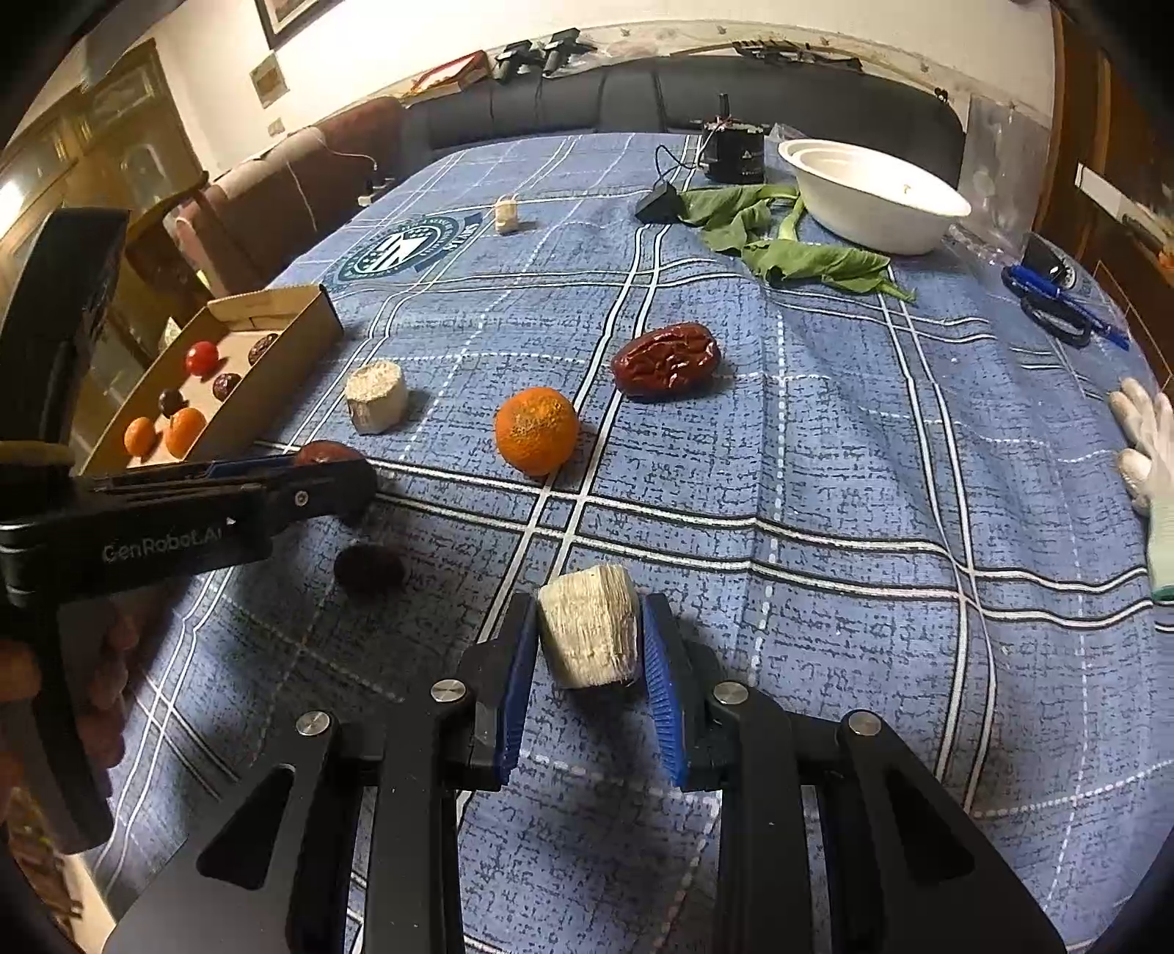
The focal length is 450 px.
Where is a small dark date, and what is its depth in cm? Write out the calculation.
Location: (666, 362)
Endpoints: (656, 329), (676, 395)
Apparent size = √((676 − 656)² + (395 − 329)²) = 69 px
Physical size ≈ 2.7 cm
Depth = focal length × physical size ÷ apparent size = 450 × 2.7 ÷ 69 = 17.6 cm
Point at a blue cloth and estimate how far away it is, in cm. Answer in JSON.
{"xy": [890, 518], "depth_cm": 12.7}
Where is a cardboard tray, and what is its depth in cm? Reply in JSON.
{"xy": [303, 319], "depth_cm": 22.4}
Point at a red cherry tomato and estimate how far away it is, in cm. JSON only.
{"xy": [205, 349], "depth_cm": 25.8}
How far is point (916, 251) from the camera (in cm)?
20.7
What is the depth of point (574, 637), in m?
0.107
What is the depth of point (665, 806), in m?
0.098
